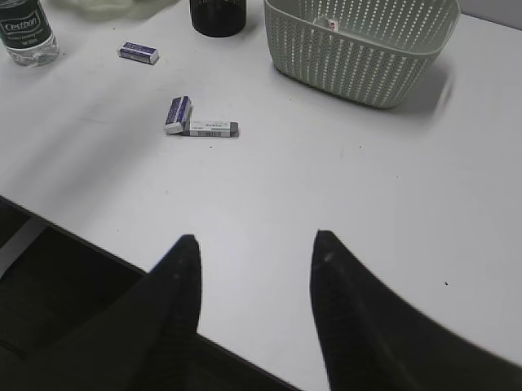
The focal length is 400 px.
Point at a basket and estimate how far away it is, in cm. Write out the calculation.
Location: (370, 61)
Opposite edges: (271, 53), (438, 53)
Span in pixels = 438 - 271 = 167 px
Real span ~ 18.8 cm
Distance from the camera = focal length * real span / span in pixels = 400 * 18.8 / 167 = 45.0 cm
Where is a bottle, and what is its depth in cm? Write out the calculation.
Location: (216, 18)
Opposite edges: (192, 18), (245, 18)
Span in pixels = 245 - 192 = 53 px
Real span ~ 7.3 cm
Distance from the camera = focal length * real span / span in pixels = 400 * 7.3 / 53 = 55.1 cm
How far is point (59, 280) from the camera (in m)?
1.08
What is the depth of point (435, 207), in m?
0.40
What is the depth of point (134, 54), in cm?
50.7
